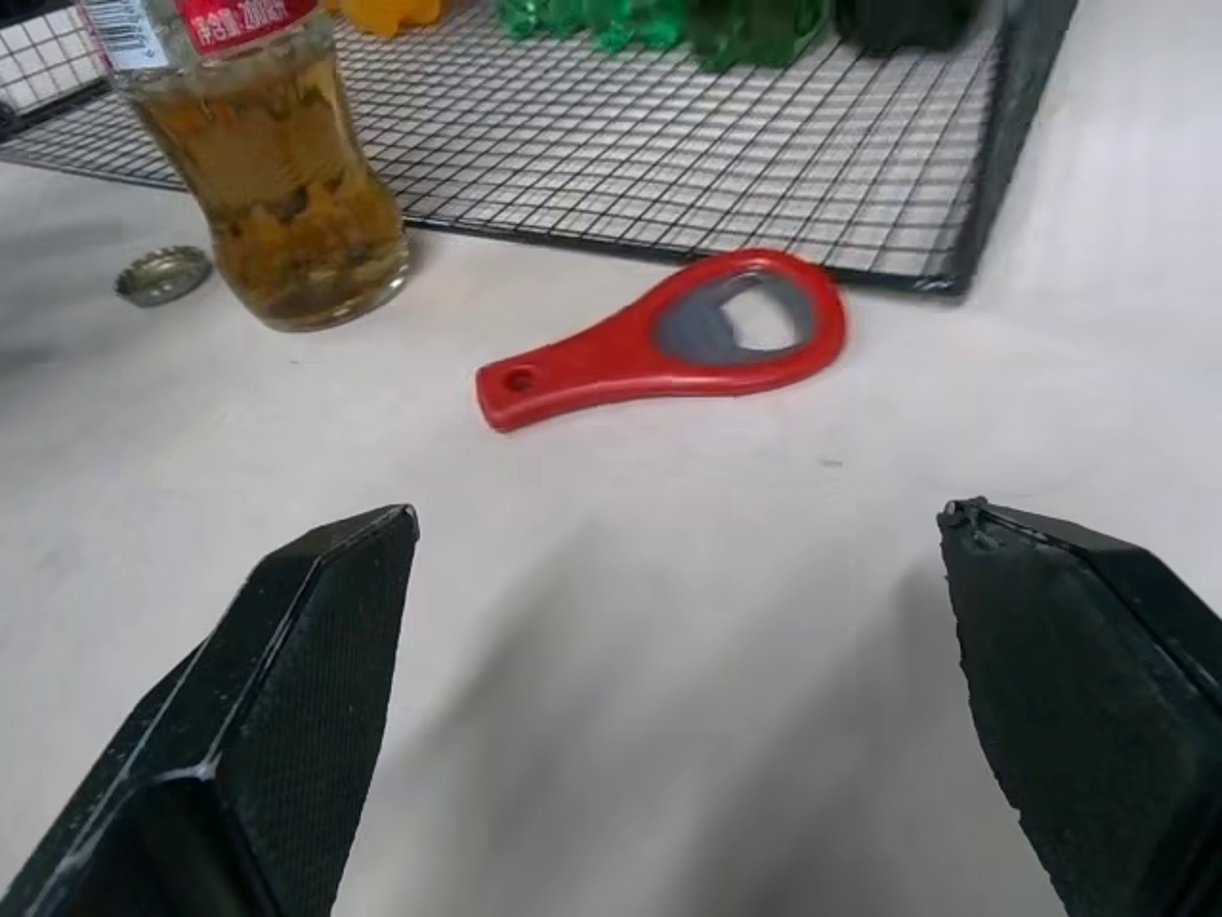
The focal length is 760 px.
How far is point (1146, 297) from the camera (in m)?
0.18
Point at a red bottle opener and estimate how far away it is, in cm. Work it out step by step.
Pixel: (669, 344)
Opposite edges: (476, 382), (841, 300)
Size in the image = √((841 − 476)² + (382 − 300)²) = 374 px
Physical size ≈ 9.1 cm
Depth = focal length × physical size / size in the image = 760 × 9.1 / 374 = 18.5 cm
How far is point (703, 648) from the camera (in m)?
0.14
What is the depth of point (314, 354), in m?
0.23
